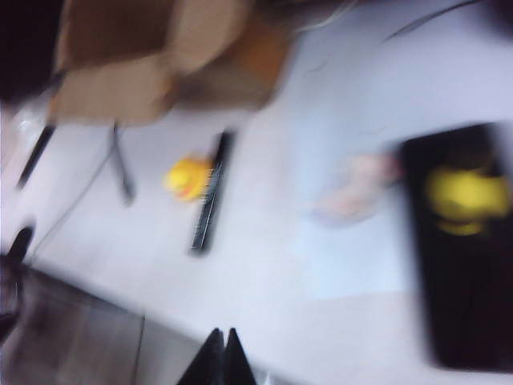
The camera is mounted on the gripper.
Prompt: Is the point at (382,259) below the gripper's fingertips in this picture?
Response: no

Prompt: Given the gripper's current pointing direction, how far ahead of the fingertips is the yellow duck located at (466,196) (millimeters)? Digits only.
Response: 119

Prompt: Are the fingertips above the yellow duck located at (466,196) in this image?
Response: no

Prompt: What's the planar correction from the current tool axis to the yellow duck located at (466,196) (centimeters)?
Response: right 12.5, then down 3.1

